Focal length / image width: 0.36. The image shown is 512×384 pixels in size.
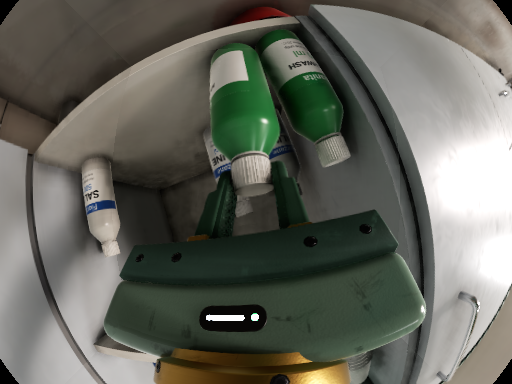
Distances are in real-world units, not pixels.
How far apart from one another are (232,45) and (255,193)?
0.166 meters

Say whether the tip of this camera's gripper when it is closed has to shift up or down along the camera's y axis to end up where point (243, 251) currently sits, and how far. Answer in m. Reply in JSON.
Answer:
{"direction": "down", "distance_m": 0.034}

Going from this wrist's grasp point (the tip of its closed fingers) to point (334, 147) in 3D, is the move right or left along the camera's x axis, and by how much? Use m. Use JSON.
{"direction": "right", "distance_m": 0.074}

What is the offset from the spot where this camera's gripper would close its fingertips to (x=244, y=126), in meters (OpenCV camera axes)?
(-0.006, -0.034, -0.025)

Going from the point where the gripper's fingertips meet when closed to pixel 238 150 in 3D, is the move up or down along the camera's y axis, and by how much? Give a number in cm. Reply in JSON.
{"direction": "up", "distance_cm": 1.8}

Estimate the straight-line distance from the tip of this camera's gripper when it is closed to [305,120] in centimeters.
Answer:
7.1

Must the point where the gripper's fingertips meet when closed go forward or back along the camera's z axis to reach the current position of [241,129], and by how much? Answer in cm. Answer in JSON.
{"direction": "back", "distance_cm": 2.4}

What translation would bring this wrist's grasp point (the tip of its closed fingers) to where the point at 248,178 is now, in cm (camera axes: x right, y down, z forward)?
(-0.3, 0.4, -2.6)

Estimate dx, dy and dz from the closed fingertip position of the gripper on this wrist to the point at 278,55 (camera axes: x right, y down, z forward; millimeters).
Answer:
(26, -131, 4)

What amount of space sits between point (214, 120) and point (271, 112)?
4.6 cm

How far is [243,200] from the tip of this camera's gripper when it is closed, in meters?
0.201

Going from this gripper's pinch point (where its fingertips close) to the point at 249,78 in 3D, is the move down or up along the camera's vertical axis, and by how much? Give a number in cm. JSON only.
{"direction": "up", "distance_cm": 8.6}

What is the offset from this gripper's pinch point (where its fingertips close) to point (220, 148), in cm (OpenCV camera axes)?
(-2.7, -2.2, -0.8)

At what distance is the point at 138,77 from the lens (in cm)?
15.7

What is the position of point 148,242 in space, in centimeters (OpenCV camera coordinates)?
(-32.2, 15.1, 47.2)

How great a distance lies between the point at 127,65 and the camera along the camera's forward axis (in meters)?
0.209

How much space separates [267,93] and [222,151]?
2.58 inches

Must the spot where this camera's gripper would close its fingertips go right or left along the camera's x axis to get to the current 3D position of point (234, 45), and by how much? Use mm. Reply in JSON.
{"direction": "left", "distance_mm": 22}

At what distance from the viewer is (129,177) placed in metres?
0.422

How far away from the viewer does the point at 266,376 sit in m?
0.023
